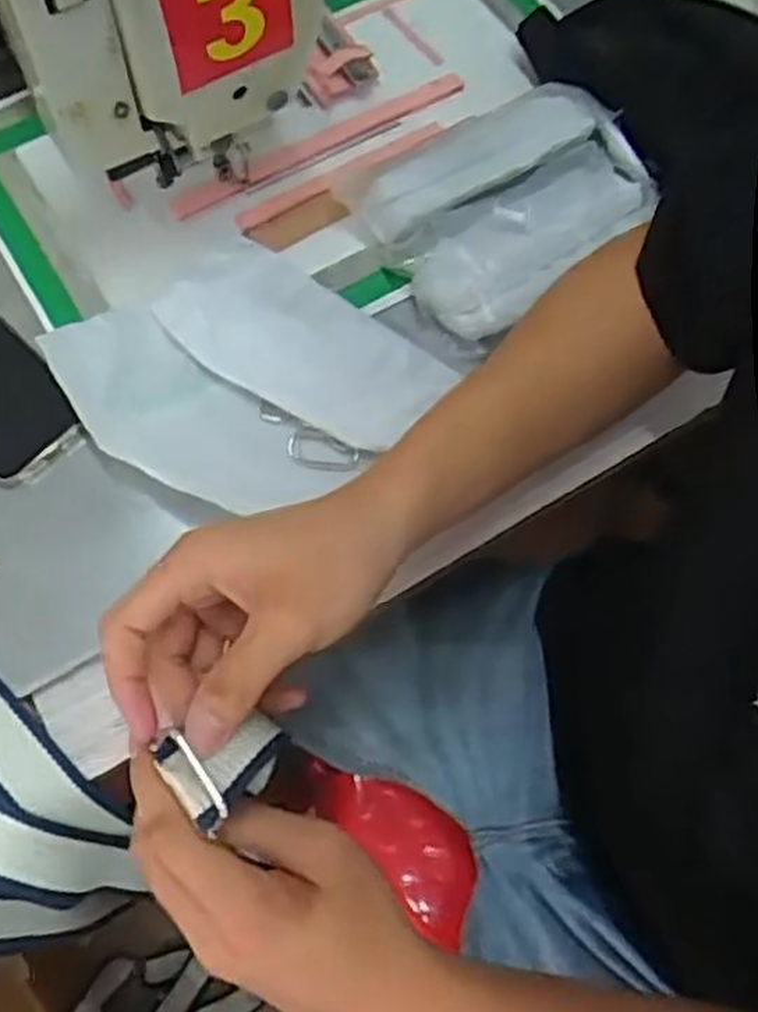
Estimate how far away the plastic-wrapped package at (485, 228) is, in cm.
59.0
